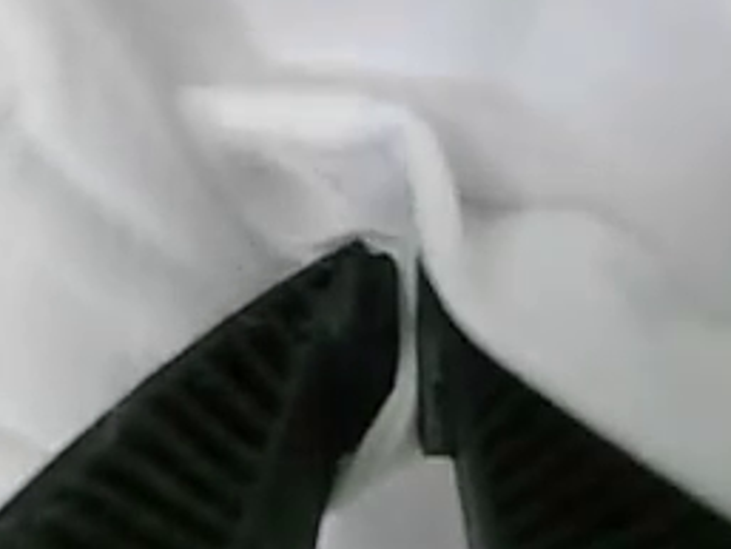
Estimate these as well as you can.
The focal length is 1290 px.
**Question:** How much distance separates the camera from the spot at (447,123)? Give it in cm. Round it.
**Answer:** 13 cm

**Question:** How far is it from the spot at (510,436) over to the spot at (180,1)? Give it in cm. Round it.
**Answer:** 5 cm

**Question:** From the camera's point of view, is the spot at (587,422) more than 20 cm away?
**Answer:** no

